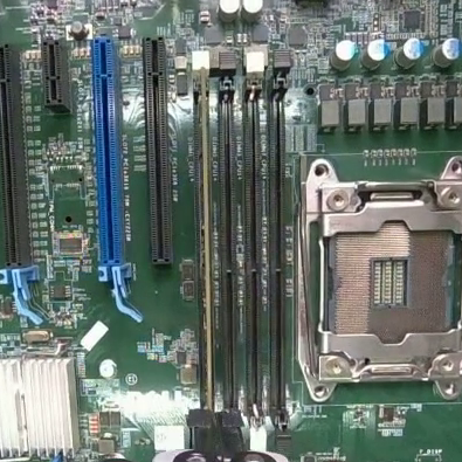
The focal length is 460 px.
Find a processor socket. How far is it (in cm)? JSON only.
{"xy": [388, 260], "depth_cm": 19.4}
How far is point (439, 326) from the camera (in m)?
0.196
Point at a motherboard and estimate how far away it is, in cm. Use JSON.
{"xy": [222, 207], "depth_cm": 19.5}
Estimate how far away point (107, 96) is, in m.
0.187
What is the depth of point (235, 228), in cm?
19.6
